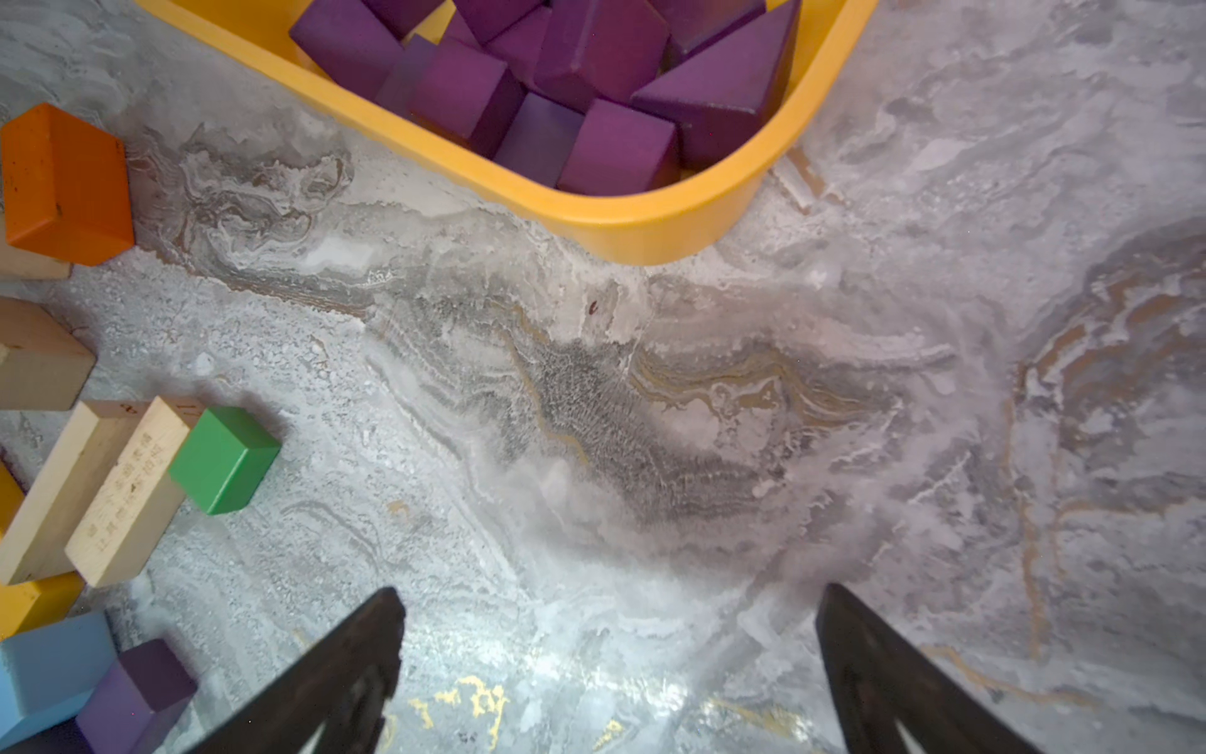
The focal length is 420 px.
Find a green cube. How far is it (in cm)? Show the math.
Location: (228, 451)
Opposite edges: (187, 438), (259, 482)
Size in pixels = √((259 - 187)² + (482 - 438)²) = 84 px
Actual size ≈ 3.3 cm
Distance from the camera = focal length × actual size / size in pixels = 420 × 3.3 / 84 = 16.5 cm
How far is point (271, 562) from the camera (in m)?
0.177
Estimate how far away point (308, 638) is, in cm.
17.0
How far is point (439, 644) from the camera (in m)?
0.159
